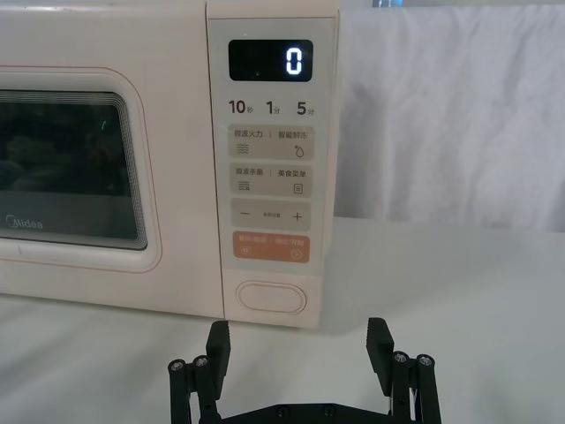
Length of the button? No need to be exact.
6 cm
For this image, determine the depth of the button. No need to be exact.
28 cm
